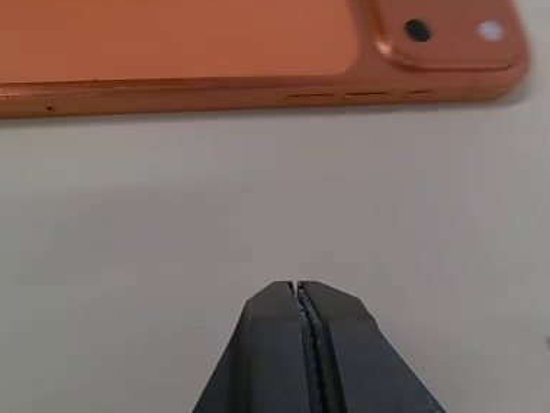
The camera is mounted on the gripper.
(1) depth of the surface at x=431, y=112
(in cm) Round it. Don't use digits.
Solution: Sixteen centimetres
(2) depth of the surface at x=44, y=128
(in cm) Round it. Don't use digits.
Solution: Thirteen centimetres
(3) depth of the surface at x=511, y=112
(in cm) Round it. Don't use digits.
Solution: Sixteen centimetres
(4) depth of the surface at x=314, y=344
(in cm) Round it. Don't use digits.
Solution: Seven centimetres
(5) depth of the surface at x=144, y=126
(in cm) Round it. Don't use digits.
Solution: Thirteen centimetres
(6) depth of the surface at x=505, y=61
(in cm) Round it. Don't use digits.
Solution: Sixteen centimetres
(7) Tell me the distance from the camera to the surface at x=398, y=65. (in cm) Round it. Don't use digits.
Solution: Fifteen centimetres
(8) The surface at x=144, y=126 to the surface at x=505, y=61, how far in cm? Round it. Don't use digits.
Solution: Ten centimetres
